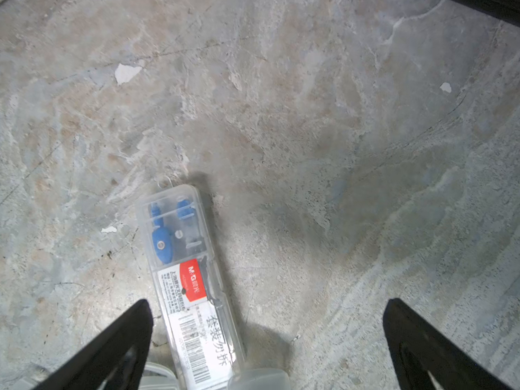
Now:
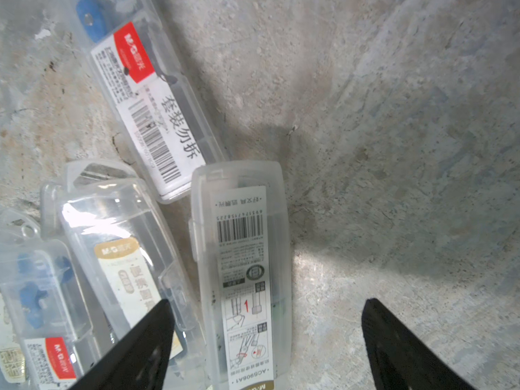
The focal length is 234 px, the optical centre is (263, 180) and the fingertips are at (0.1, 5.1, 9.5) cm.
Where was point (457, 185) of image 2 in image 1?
out of view
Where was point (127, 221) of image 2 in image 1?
out of view
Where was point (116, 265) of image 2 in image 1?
out of view
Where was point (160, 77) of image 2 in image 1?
[209, 301]
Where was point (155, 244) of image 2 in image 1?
out of view
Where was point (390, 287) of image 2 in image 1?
out of view
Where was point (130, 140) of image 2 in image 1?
[174, 343]
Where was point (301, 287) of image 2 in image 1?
out of view
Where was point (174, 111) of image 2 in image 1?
[215, 327]
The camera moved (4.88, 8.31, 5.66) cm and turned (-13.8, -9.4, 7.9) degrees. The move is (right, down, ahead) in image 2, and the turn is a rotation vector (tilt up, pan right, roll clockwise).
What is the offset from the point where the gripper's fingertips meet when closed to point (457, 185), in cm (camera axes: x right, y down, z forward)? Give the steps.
Match in image 1: out of view, so can't triangulate
Depth ≈ 11.9 cm
Right of the camera = (x - centre x) × depth / focal length = (457 - 263) × 11.9 / 234 = 9.9 cm
Down from the camera = (y - centre y) × depth / focal length = (185 - 180) × 11.9 / 234 = 0.3 cm
Offset = (right, down, depth) - fingertips = (9.9, 0.3, 11.9) - (0.1, 5.1, 9.5) = (9.8, -4.8, 2.4) cm
Would the fingertips close on that exact spot? no
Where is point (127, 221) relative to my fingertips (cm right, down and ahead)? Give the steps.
Match in image 1: out of view, so can't triangulate
Depth ≈ 12.4 cm
Right of the camera ≈ -7.3 cm
Down from the camera ≈ 2.0 cm
Offset = (right, down, depth) - fingertips = (-7.3, 2.0, 12.4) - (0.1, 5.1, 9.5) = (-7.4, -3.1, 2.9) cm
Would the fingertips close on that exact spot? no
